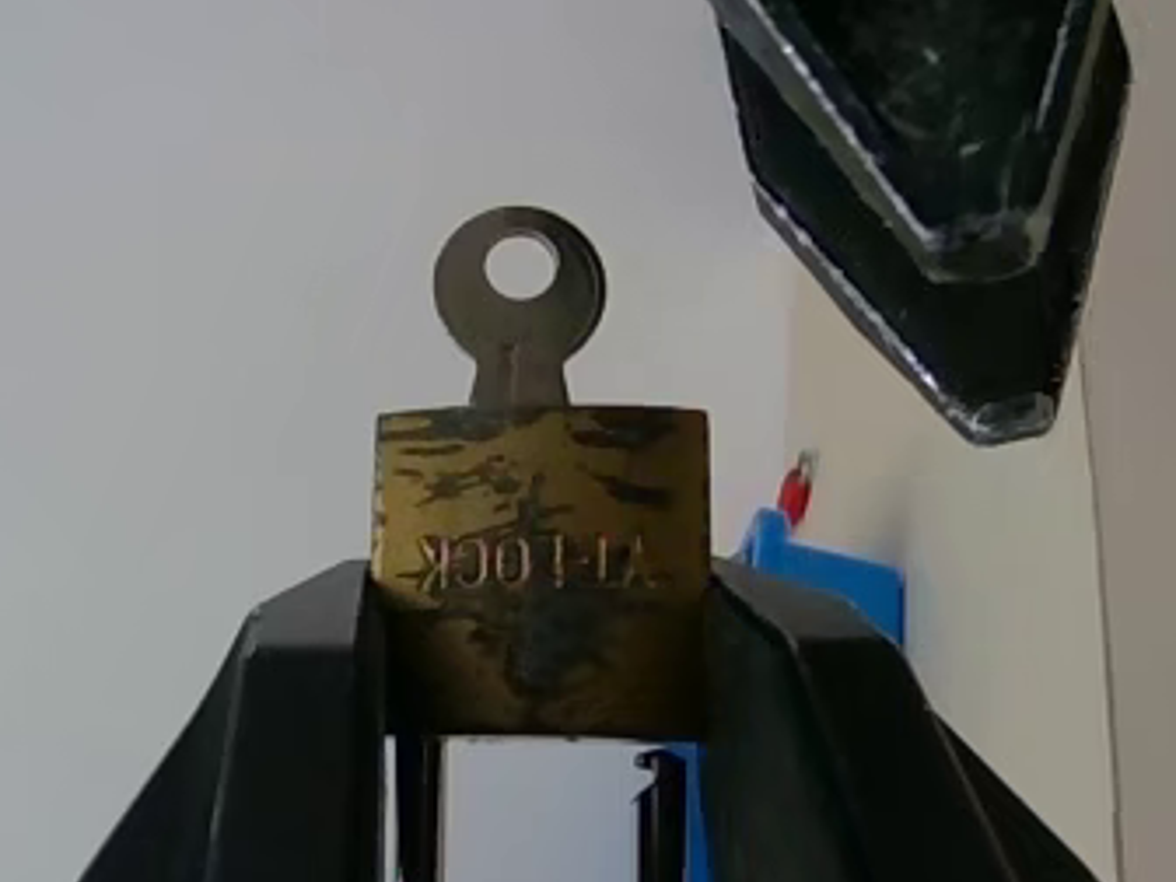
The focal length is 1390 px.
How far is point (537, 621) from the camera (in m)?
0.092
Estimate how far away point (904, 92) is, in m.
0.077
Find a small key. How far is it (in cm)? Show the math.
Position in the image: (523, 306)
Edge pixels: (439, 309), (603, 309)
Size in pixels = 603 - 439 = 164 px
Physical size ≈ 1.3 cm
Distance = focal length · physical size / size in pixels = 1390 · 1.3 / 164 = 11.0 cm
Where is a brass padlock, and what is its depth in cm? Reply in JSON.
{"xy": [544, 572], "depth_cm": 9.4}
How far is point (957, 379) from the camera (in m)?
0.103
